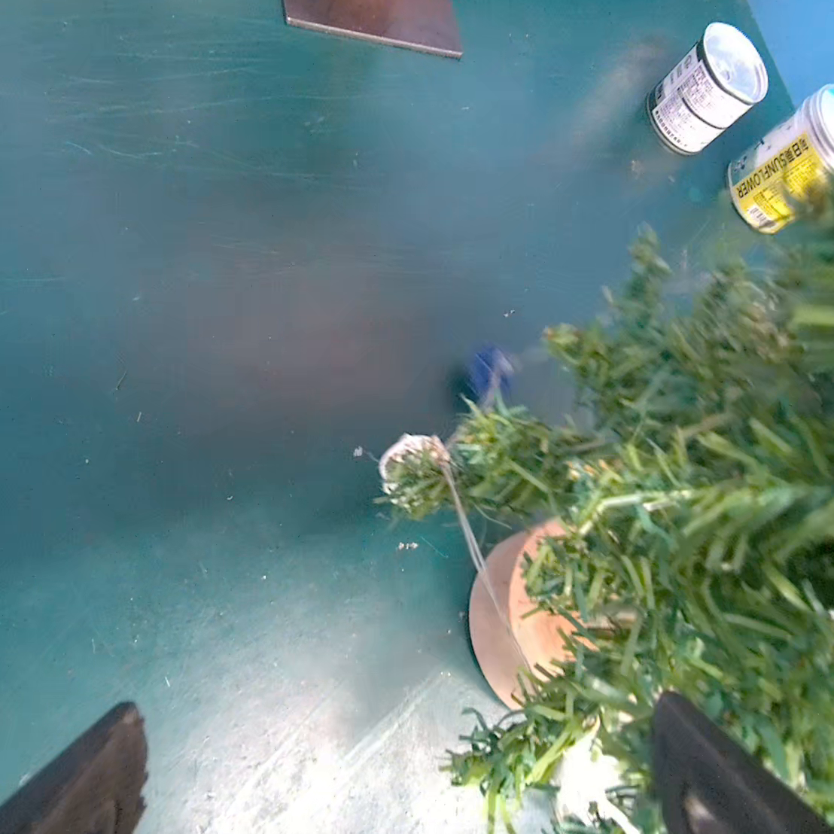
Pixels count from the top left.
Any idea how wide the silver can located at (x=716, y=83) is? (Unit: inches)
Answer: ~2.7 inches.
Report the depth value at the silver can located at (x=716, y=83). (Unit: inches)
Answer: ~16.8 inches.
